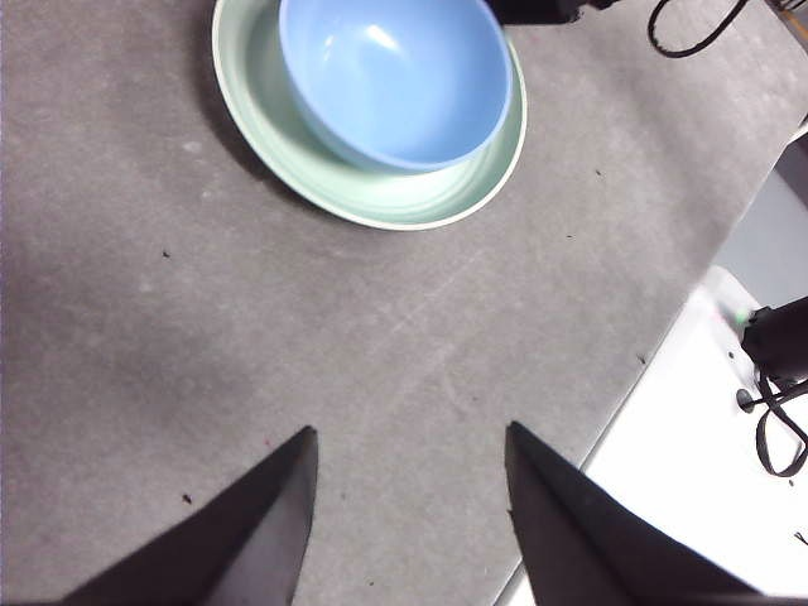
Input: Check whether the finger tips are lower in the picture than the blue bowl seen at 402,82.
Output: Yes
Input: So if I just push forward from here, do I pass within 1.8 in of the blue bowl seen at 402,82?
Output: No
